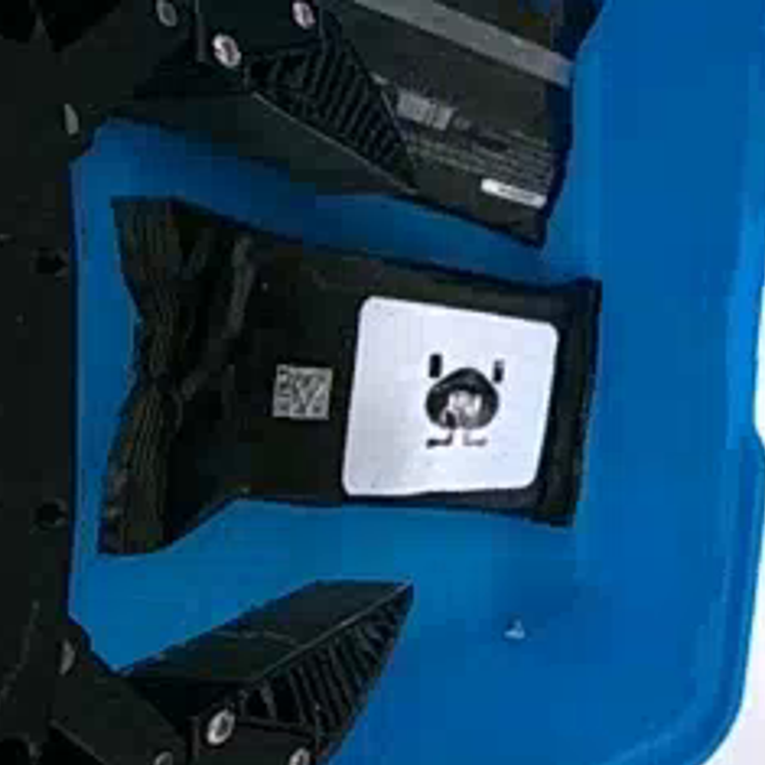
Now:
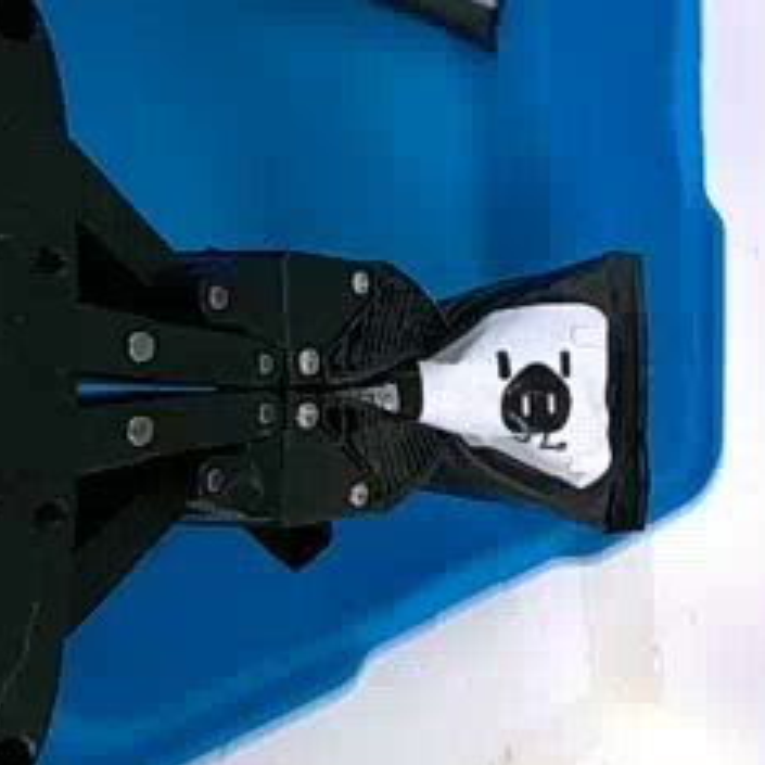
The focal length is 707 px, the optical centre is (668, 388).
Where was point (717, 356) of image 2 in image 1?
[747, 600]
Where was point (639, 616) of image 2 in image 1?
out of view
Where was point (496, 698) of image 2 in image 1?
out of view
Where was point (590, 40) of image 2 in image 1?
[647, 243]
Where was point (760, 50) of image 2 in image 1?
out of view
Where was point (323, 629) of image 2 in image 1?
out of view
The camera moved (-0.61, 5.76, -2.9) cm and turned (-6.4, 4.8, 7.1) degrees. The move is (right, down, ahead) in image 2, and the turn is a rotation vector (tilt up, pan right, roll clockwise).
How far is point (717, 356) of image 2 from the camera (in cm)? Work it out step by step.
Match in image 1: (747, 600)
Lens distortion: small
With the camera's turn undone = (747, 600) rotated by (6.4, -4.8, -7.1) degrees = (706, 508)
Parallax in y = 508 − 356 = 152 px
Pixels from centre = 508 − 388 = 120 px
Depth = (focal length × move down − pixels from centre × move ahead) / parallax = (707 × 5.76 − 120 × (-2.9)) / 152 = (4072.32 − (-348)) / 152 = 4420.32 / 152 = 29.1 cm
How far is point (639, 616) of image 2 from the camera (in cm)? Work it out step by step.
Match in image 1: out of view, so can't triangulate
Depth ≈ 40.5 cm
